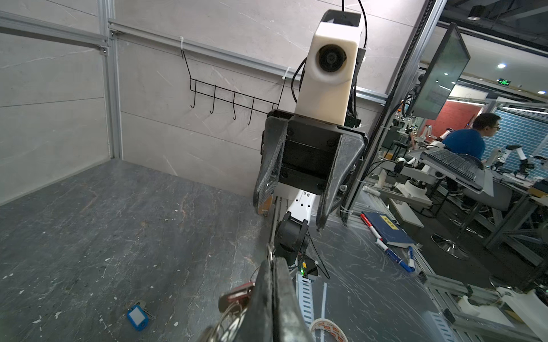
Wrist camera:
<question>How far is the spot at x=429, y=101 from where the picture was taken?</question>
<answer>0.571 meters.</answer>
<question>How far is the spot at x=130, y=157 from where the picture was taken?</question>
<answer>0.862 meters.</answer>
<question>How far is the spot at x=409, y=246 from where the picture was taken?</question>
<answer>0.743 meters.</answer>
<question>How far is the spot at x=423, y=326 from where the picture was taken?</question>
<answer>0.490 meters.</answer>
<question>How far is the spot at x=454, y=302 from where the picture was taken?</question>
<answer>0.578 meters.</answer>
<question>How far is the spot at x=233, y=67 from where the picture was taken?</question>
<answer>0.694 meters.</answer>
